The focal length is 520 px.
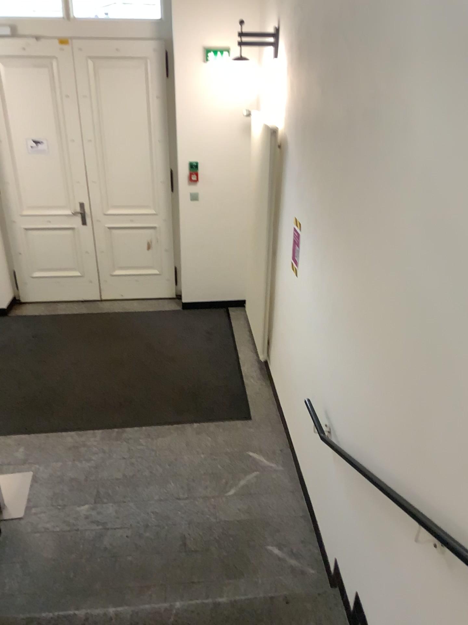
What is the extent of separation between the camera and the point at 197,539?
3.15m

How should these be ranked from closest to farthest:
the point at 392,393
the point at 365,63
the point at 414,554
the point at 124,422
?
1. the point at 414,554
2. the point at 392,393
3. the point at 365,63
4. the point at 124,422

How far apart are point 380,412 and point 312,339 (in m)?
1.17

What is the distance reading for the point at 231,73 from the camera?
4.02 meters

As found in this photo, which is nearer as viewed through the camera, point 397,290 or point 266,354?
point 397,290

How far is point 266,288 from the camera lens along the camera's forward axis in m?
4.55

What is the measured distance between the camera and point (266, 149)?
4.17 meters

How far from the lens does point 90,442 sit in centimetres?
393

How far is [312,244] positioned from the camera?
10.4 feet

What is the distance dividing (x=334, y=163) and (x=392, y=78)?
2.62 feet

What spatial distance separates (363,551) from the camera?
2385mm

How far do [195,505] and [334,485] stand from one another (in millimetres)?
1001

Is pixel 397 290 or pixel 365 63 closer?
pixel 397 290

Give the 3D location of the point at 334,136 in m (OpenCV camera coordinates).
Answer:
(0.52, -0.87, 2.67)

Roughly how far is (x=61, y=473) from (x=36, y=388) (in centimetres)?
114

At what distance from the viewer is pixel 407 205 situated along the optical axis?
5.92 feet

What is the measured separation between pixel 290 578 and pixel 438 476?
1.63 metres

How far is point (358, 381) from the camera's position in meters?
2.40

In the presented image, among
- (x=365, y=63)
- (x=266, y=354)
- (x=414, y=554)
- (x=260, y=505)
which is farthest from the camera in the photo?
(x=266, y=354)

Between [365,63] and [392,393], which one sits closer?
[392,393]

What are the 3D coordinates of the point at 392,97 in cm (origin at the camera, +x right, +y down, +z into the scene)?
(59, -76, 190)

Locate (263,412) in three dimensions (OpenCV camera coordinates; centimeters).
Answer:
(25, 87, 424)

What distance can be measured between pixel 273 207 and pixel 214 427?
5.96 ft
